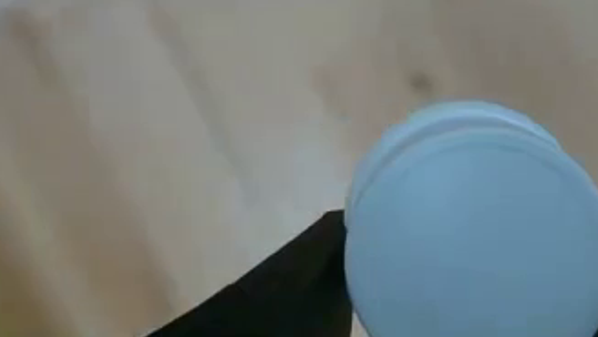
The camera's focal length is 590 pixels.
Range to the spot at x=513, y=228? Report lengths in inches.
2.8

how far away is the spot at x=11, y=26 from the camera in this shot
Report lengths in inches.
9.5

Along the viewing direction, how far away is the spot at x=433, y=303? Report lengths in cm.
7.4

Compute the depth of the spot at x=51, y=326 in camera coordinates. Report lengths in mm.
257

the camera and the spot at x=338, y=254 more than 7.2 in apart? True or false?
false

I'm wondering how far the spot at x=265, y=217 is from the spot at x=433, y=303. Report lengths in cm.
15.4

